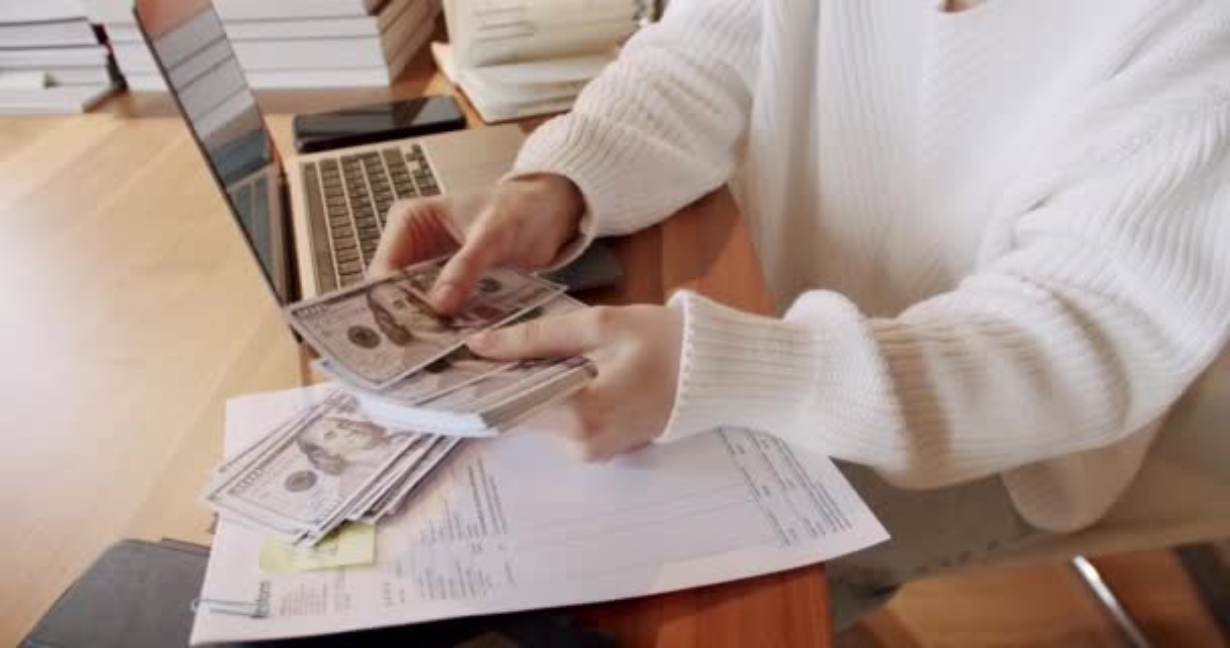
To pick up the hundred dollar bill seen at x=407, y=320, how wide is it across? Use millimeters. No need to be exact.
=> 53 millimeters
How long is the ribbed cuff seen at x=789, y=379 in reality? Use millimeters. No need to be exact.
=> 112 millimeters
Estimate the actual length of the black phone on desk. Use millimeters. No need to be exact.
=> 152 millimeters
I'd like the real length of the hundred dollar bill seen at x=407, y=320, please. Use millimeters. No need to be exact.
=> 142 millimeters
